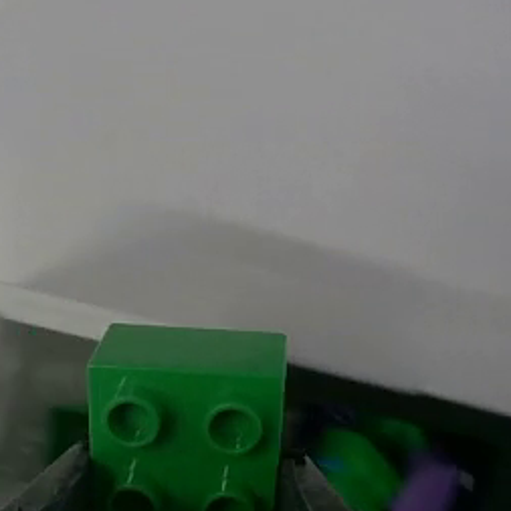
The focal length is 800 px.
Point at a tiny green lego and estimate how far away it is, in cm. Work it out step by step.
Pixel: (186, 398)
Edges: (90, 426), (279, 437)
Size in pixels = √((279 - 90)² + (437 - 426)²) = 189 px
Physical size ≈ 3.2 cm
Distance from the camera = focal length · physical size / size in pixels = 800 · 3.2 / 189 = 13.5 cm
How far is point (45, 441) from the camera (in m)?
0.378
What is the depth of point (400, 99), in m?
0.407
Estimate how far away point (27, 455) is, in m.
0.377
